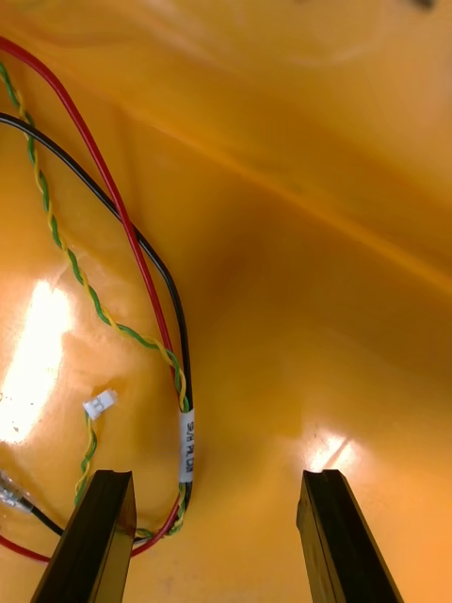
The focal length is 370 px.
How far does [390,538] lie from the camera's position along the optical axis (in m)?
0.13

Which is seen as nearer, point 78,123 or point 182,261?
point 78,123

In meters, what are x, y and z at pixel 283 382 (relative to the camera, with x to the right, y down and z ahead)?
(0.020, 0.024, 0.111)

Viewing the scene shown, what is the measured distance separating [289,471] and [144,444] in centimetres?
4.8

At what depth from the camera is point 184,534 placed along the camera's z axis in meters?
0.13

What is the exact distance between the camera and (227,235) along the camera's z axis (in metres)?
0.10

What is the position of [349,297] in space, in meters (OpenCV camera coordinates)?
(0.036, -0.001, 0.103)

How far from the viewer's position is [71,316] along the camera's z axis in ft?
0.33

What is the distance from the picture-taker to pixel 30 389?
0.11 meters

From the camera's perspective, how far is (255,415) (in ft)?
0.37

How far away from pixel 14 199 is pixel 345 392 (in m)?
0.10

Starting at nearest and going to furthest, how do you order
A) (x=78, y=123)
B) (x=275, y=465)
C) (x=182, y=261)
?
1. (x=78, y=123)
2. (x=182, y=261)
3. (x=275, y=465)

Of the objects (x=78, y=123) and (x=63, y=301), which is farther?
(x=63, y=301)

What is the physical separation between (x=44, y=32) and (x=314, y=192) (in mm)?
70

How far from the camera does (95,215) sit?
0.09 meters

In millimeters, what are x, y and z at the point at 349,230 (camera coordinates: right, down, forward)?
(34, -18, 97)

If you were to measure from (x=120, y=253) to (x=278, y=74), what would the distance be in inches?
2.25

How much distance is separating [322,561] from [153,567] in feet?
0.27

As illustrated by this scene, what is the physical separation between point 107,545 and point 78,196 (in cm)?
8.0

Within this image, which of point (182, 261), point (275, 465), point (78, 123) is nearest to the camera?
point (78, 123)

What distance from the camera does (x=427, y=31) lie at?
0.08 meters

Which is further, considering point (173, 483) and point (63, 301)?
point (173, 483)

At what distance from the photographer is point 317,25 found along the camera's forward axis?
3.24 inches
